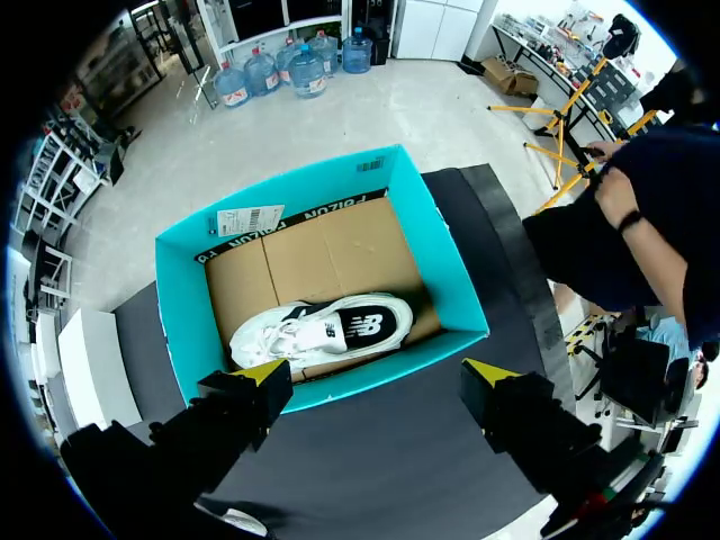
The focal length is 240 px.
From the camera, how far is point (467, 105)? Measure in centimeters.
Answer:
159.5 cm or so.
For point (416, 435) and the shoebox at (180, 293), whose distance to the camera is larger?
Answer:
Point (416, 435) lies farther out.
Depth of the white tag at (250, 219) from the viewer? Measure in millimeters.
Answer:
333 mm from the camera.
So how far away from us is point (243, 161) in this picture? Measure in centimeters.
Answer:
131.2 cm, roughly.
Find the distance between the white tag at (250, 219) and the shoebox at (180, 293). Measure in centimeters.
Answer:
16.9 cm or so.
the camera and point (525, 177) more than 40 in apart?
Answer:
yep
